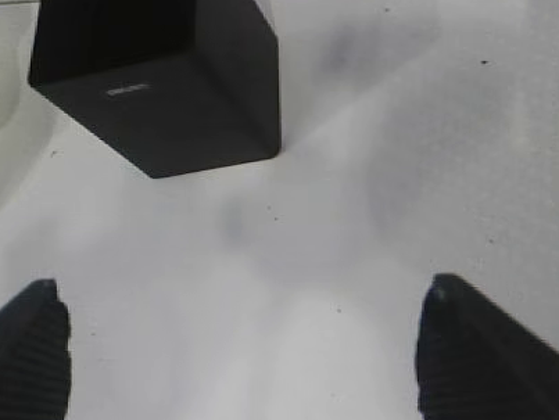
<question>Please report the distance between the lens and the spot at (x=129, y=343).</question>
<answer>0.328 metres</answer>
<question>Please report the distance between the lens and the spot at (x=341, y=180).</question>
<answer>0.317 metres</answer>
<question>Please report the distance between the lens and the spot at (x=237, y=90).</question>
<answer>0.282 metres</answer>
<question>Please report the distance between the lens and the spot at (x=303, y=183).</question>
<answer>0.324 metres</answer>
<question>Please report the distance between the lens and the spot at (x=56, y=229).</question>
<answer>0.366 metres</answer>
